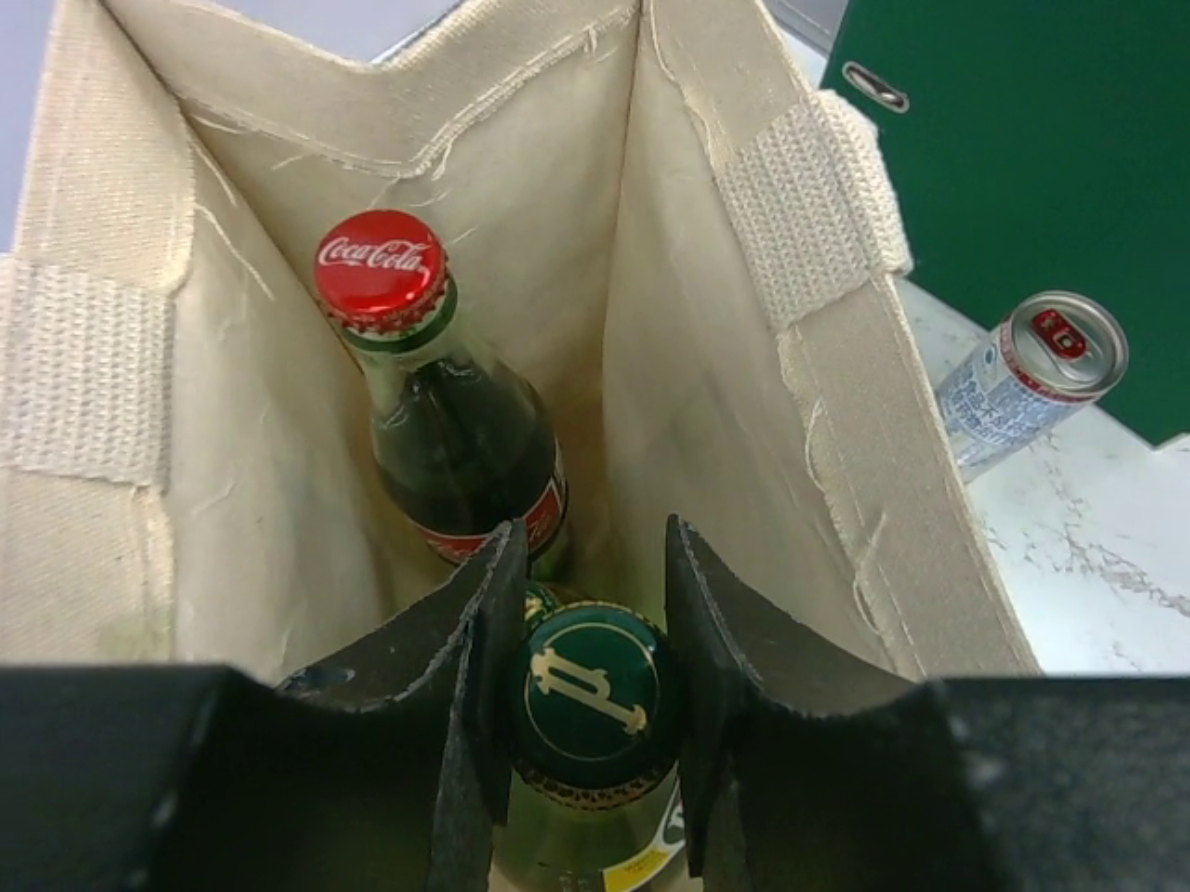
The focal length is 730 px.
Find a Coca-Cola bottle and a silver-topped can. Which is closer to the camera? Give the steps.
Coca-Cola bottle: pixel (447, 419), depth ~ 20.3 cm
Silver-topped can: pixel (1029, 381), depth ~ 31.4 cm
Comparison: 20.3 < 31.4
Closer: Coca-Cola bottle
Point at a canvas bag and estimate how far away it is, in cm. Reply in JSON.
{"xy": [724, 426], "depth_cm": 19.5}
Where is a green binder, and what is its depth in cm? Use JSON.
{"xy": [1003, 149], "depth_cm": 36.2}
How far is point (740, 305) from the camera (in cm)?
17.2
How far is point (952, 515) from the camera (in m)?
0.140
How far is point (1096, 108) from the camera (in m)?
0.319
